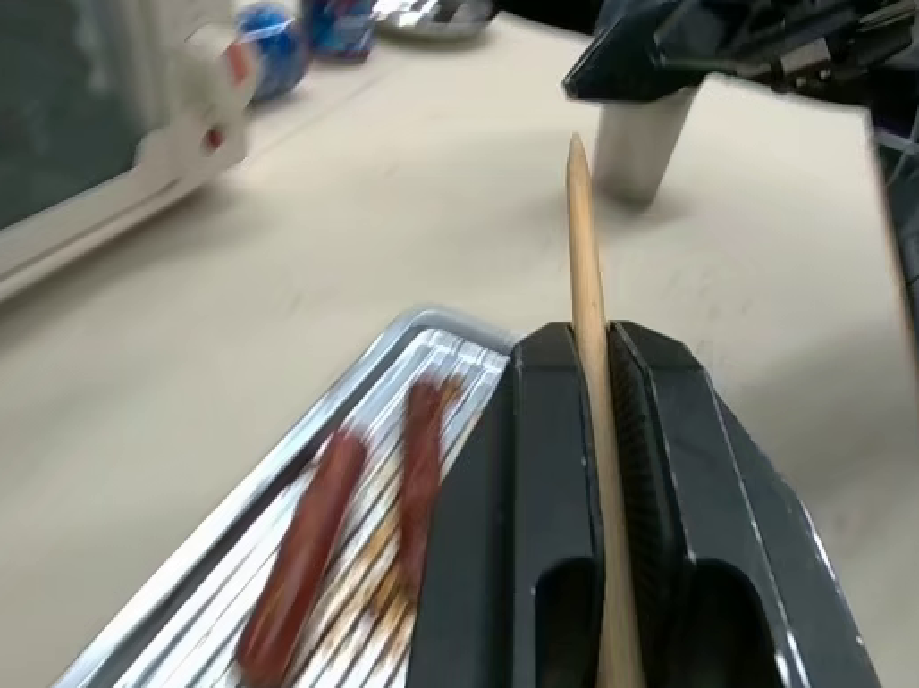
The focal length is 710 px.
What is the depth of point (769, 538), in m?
0.062
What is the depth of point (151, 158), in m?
0.322
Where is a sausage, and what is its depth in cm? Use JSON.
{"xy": [274, 629], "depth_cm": 20.0}
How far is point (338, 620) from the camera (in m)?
0.215
